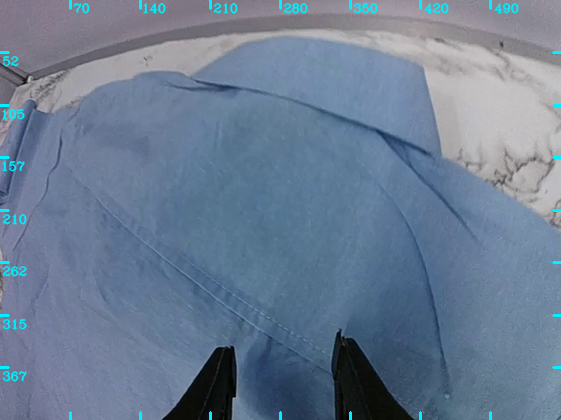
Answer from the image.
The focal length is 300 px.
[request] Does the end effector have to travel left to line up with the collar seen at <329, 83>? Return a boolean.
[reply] False
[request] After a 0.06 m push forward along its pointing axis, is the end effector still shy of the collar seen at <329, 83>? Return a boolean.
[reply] True
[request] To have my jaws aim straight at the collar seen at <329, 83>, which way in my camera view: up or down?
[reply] Up
